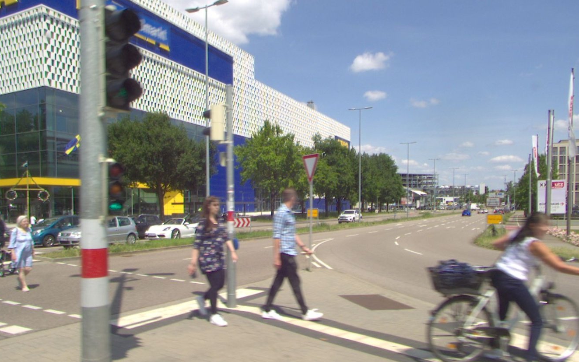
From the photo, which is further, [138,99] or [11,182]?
[11,182]

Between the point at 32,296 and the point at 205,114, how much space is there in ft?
15.3

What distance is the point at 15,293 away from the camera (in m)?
7.95

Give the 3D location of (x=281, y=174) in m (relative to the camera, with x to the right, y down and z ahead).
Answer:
(-1.39, -0.85, 67.32)

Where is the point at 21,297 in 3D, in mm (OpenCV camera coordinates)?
(-4892, 2045, 7436)

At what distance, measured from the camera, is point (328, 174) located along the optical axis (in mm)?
74848

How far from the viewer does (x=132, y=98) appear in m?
3.66

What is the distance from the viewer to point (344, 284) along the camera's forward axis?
9.44 meters

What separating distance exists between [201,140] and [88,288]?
38300 millimetres

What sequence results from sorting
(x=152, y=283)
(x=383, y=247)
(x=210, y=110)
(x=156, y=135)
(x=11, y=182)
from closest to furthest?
(x=210, y=110) → (x=152, y=283) → (x=383, y=247) → (x=156, y=135) → (x=11, y=182)

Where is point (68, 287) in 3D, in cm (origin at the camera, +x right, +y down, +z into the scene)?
(-461, 214, 859)

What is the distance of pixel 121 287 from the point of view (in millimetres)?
8720

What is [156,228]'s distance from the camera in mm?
23202

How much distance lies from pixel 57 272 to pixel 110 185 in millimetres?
9075

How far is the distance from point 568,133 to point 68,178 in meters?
49.2

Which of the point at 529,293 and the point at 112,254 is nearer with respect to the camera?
the point at 112,254

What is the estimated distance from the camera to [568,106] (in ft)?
93.0

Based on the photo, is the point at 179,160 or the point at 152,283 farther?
the point at 179,160

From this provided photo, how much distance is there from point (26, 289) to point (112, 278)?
6090mm

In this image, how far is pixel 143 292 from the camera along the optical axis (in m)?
8.16

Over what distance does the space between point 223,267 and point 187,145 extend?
3882cm

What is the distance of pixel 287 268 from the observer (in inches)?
240

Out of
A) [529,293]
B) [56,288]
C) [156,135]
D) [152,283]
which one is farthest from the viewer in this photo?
[156,135]
